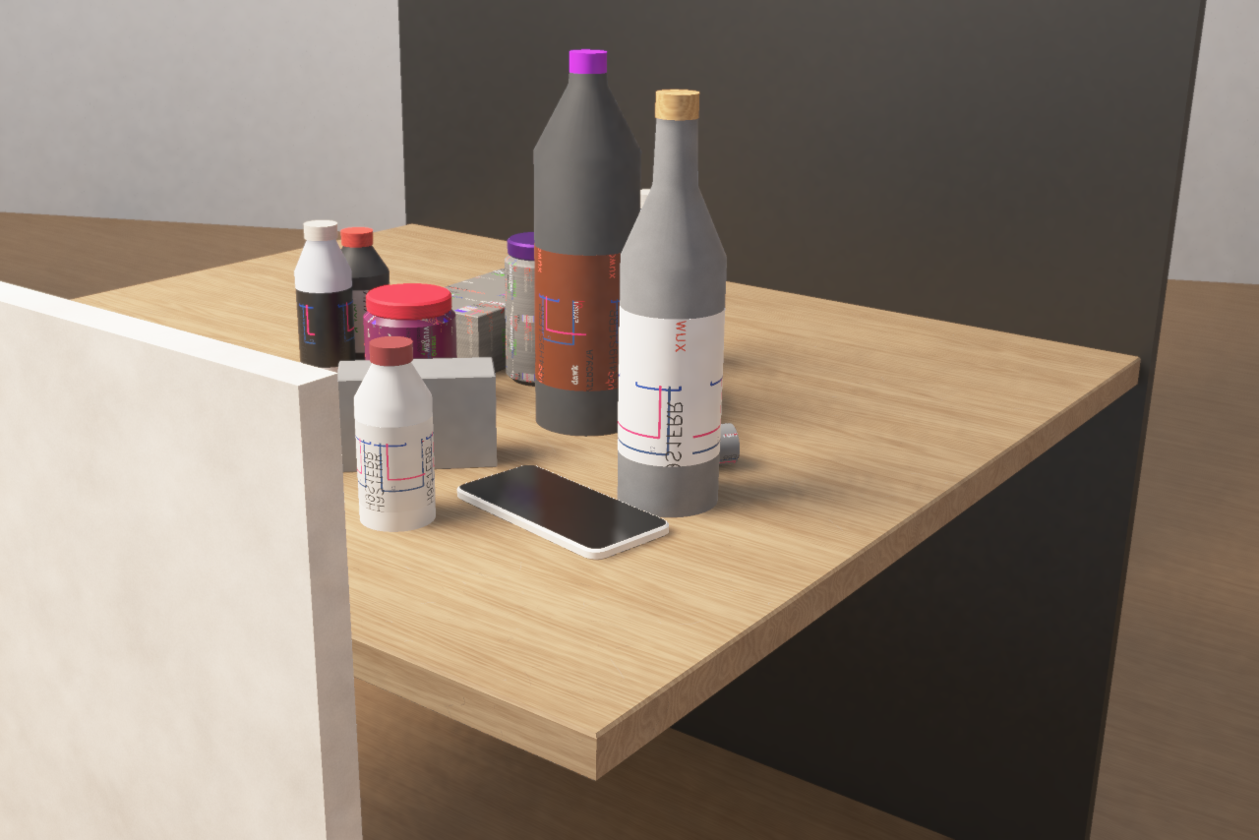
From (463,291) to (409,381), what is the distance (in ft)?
1.429

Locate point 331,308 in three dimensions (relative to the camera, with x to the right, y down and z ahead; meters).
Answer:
(-0.271, -0.102, 1.340)

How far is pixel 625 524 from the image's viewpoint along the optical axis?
3.412ft

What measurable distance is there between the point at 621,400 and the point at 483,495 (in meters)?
0.125

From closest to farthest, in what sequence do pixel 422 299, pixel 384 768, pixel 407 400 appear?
pixel 407 400
pixel 422 299
pixel 384 768

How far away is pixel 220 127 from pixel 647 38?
3529mm

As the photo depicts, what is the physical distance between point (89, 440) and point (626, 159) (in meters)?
0.617

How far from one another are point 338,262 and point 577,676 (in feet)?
2.013

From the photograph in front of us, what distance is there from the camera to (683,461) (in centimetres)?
106.0

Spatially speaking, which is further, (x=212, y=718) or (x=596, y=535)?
(x=596, y=535)

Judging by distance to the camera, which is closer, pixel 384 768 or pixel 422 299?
pixel 422 299

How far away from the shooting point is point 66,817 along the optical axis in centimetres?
74.8

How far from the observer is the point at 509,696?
828mm

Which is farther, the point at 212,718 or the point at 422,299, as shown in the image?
the point at 422,299

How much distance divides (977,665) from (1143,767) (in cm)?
40.1

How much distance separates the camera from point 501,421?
1268mm

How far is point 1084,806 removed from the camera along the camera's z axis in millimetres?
1651

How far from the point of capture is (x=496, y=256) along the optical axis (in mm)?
1862

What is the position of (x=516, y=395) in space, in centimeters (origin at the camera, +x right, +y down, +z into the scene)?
(-10.2, -2.2, 133.5)

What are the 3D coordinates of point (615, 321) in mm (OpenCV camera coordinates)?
(-12, -81, 1210)

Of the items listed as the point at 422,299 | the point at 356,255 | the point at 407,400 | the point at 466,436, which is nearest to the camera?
the point at 407,400

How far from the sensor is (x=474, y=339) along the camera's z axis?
136.7cm

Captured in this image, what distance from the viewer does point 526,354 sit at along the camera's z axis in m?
1.346
